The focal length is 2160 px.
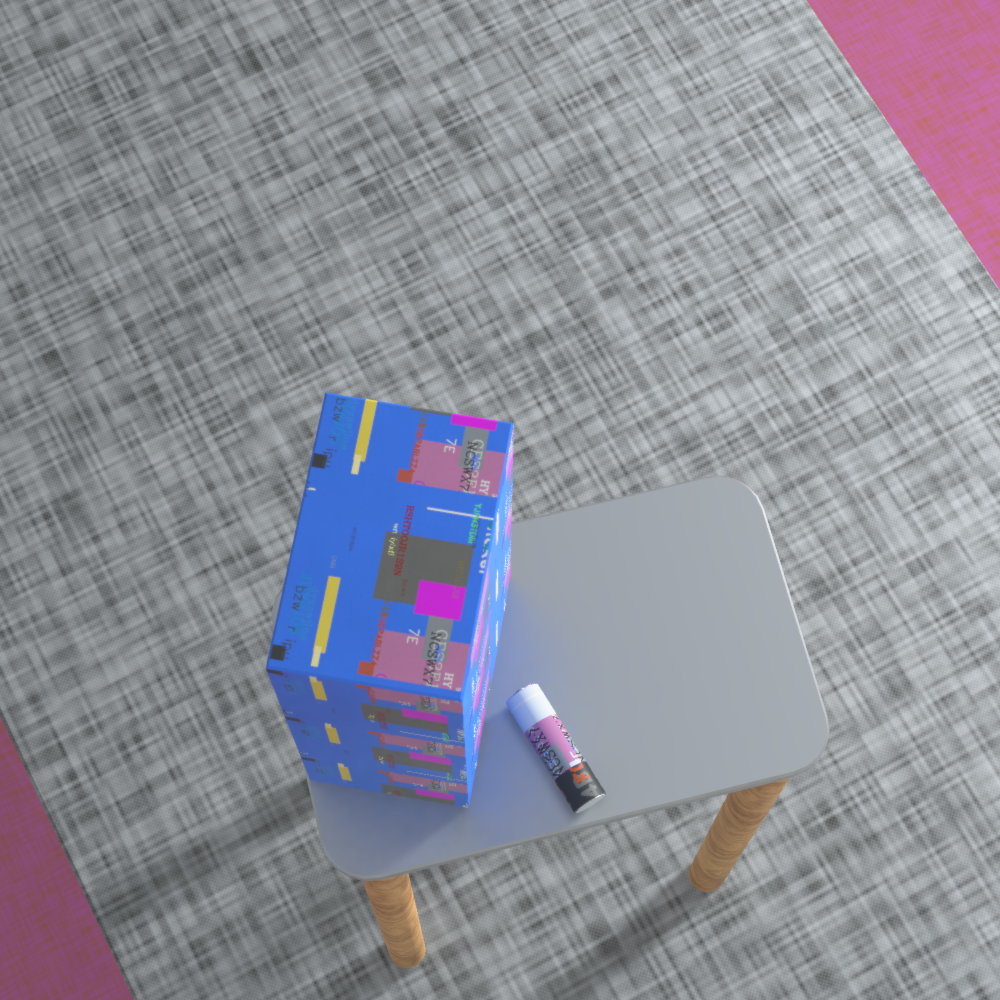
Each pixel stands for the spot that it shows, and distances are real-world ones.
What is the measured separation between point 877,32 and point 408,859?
5.038 feet

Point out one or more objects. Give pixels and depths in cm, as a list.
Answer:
- box [395, 597]: 67.0 cm

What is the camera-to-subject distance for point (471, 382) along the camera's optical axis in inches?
47.79

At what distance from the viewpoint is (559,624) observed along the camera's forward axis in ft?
2.774

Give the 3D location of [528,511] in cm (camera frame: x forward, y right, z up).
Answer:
(118.9, 1.6, -0.6)

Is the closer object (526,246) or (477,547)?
(477,547)

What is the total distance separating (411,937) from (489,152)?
18.84 inches

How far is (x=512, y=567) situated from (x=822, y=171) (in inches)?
19.47

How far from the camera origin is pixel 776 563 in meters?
0.854

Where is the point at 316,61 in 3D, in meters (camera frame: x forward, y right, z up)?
(1.280, -0.109, 0.260)

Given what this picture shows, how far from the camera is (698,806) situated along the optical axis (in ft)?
3.728

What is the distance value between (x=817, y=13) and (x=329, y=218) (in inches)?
41.99

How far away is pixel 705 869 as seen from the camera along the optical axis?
1068 mm

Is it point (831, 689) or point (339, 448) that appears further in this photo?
point (831, 689)

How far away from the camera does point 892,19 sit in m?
2.170

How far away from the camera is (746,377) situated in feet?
3.987

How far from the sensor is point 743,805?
90.9cm

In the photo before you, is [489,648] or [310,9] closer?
[489,648]
